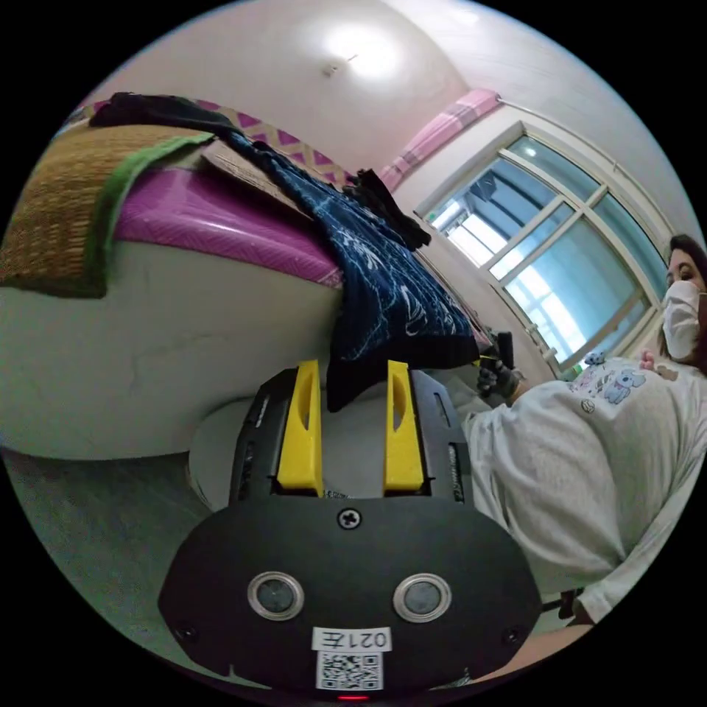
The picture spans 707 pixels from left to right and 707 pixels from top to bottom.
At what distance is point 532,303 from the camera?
4.076 feet

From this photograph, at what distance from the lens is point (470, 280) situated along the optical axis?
4.717 ft

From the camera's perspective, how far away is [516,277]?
1294 mm

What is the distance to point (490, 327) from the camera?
4.552 ft

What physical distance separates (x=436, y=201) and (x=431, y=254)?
2.046 ft

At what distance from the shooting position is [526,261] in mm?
1213

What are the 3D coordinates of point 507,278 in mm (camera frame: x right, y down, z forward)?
(1214, -662, 1332)

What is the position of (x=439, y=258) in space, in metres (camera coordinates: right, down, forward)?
(0.699, -0.868, 1.561)

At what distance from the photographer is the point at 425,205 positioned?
158.8cm

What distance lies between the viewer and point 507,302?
130.5 centimetres

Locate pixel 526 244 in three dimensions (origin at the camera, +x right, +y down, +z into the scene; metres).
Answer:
(1.380, -0.940, 1.191)

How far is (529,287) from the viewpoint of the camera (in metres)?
1.241

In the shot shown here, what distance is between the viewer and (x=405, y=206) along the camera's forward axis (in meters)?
1.678
